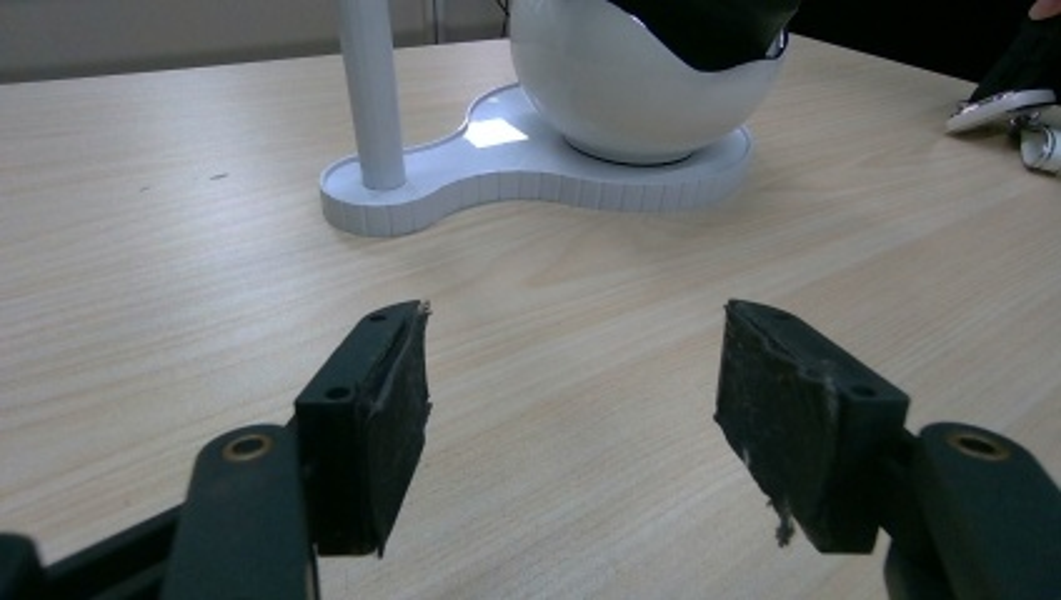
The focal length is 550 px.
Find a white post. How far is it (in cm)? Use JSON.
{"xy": [366, 41], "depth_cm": 21.1}
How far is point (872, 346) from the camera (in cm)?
20.3
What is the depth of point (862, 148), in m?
0.354
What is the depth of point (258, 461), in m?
0.064
